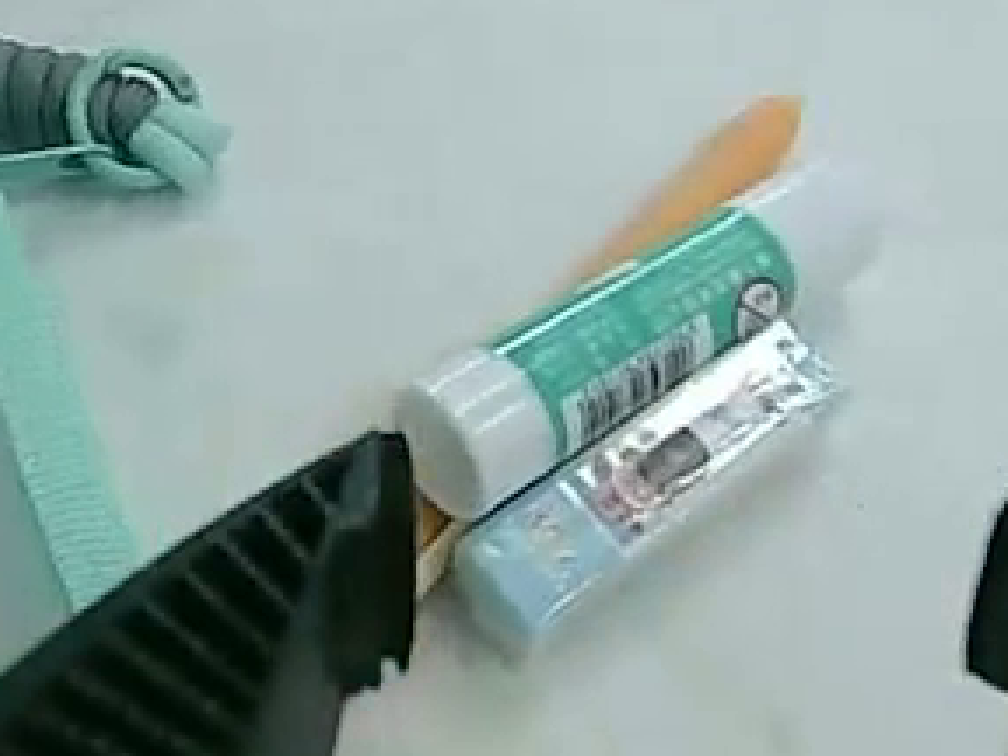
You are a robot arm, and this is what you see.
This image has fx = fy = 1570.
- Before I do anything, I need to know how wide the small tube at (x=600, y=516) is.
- 1.4 cm.
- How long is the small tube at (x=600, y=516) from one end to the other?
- 6.1 cm.
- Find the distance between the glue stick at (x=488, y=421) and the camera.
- 20.1 cm.
